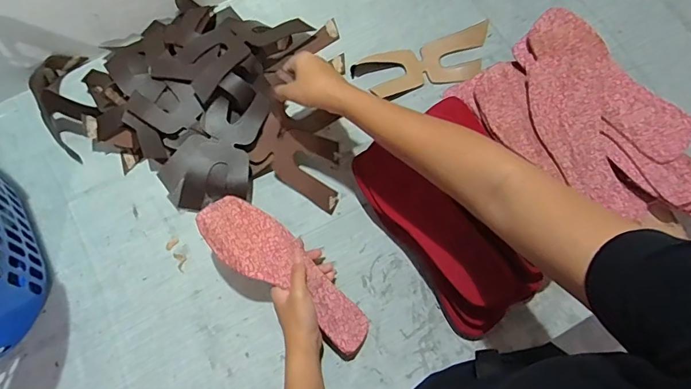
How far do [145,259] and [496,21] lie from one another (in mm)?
626

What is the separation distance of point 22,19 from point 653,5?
2.980 ft

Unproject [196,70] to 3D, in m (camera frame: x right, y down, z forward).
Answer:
(-0.202, -0.168, 0.597)

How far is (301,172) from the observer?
0.601m

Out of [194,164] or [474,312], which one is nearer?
[474,312]

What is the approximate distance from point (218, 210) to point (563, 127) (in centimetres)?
44.0

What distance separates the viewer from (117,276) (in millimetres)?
581

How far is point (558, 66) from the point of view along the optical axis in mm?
567

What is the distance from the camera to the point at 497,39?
2.238 ft

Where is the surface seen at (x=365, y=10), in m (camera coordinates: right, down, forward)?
(0.032, -0.298, 0.715)

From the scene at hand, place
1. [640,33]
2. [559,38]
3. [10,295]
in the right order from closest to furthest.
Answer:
[10,295], [559,38], [640,33]

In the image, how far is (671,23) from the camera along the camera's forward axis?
2.226ft

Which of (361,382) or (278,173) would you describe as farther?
(278,173)

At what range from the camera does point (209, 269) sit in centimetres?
57.9

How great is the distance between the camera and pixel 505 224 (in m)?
0.358

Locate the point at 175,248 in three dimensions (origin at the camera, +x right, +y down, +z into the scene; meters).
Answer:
(-0.228, 0.073, 0.590)

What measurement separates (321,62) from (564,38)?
0.329 m

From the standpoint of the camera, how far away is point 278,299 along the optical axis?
0.511m

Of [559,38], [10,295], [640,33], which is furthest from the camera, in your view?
[640,33]

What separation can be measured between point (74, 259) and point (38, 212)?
0.091 m

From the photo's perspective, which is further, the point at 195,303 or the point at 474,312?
the point at 195,303

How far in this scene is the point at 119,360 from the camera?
1.789 ft

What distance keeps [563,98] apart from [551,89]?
19 mm
